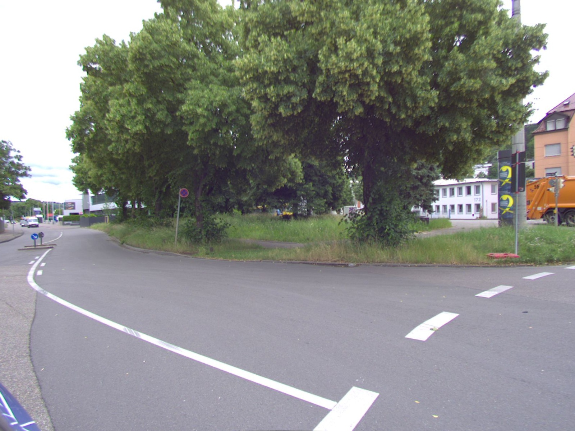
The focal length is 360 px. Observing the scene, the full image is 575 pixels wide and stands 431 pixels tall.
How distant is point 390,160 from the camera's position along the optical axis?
12941 millimetres

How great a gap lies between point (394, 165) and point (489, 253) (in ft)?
17.0

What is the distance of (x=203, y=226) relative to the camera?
60.1 ft

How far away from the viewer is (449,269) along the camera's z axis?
9986 millimetres

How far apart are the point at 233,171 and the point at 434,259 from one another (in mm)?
11401

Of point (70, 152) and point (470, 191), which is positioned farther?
point (470, 191)

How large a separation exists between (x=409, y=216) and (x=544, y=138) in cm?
4779

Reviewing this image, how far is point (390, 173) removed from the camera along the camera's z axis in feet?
46.2

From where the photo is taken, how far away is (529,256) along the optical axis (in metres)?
11.3

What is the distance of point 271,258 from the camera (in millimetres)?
12954

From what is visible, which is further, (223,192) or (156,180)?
(156,180)

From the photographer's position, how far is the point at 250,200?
34.9 meters

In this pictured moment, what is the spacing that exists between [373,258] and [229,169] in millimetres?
9758

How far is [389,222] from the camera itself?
13.1 meters

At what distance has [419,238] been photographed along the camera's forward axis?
13.2 metres

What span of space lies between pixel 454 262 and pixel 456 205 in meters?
65.8

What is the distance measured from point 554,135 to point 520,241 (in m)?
45.7

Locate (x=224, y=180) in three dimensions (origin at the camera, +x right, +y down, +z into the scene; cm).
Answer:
(-328, -179, 1872)

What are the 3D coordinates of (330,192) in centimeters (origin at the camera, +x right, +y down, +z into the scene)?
(390, -204, 3256)

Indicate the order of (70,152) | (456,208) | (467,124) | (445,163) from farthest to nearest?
(456,208) → (70,152) → (445,163) → (467,124)

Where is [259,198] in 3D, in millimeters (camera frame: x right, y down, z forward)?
(-2709, -1560, 34535)

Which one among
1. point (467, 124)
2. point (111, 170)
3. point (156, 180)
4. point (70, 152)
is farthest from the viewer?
point (111, 170)
